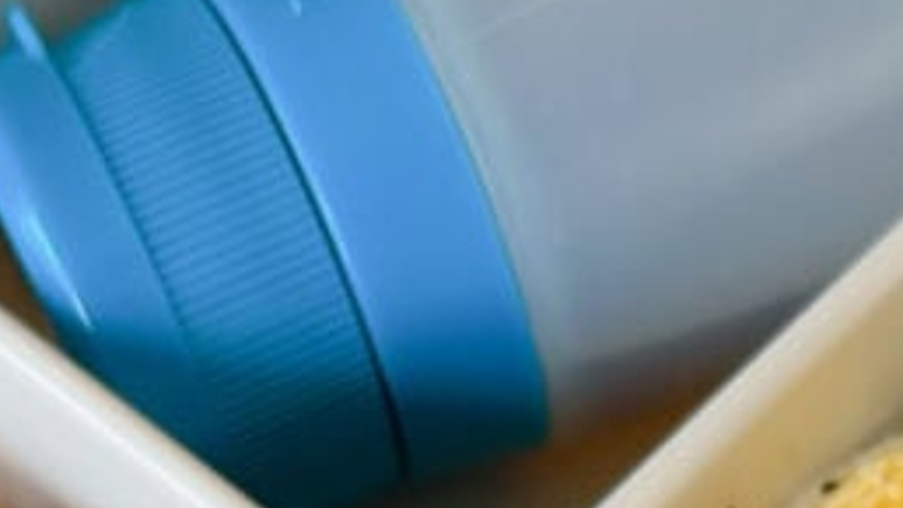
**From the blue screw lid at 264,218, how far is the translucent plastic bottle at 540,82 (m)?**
0.023 m

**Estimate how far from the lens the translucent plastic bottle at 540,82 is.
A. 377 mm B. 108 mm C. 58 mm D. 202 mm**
A

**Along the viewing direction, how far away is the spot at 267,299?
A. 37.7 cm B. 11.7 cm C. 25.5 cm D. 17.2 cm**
A

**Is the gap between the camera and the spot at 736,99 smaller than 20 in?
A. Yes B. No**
A

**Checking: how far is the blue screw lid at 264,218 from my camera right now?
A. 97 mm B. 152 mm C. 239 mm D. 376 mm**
D

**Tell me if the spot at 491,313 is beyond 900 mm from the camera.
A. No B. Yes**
A

